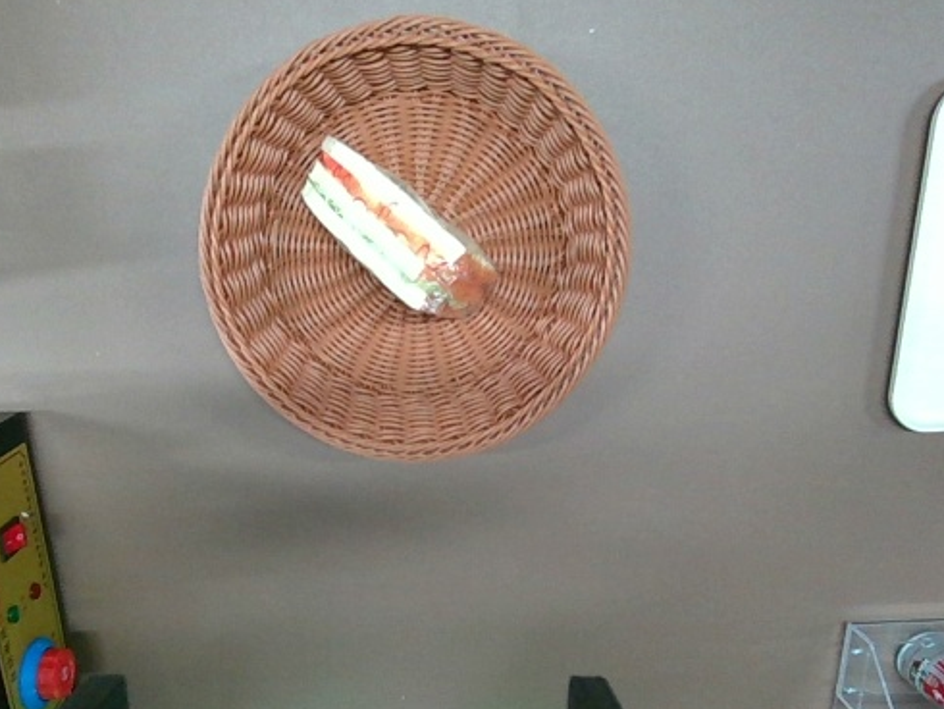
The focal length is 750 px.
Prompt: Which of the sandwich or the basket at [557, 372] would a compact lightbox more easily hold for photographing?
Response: The sandwich

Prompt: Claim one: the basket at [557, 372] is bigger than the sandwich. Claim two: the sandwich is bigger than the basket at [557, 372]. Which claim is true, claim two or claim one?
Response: Claim one

